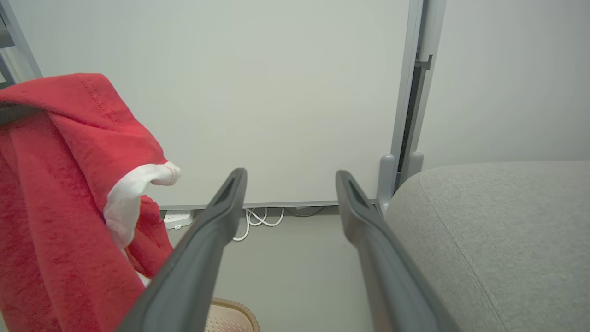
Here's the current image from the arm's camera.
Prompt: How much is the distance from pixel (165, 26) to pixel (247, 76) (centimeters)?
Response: 21.7

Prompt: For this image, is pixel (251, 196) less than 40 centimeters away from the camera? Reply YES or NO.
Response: NO

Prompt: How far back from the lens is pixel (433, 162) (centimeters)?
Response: 66.0

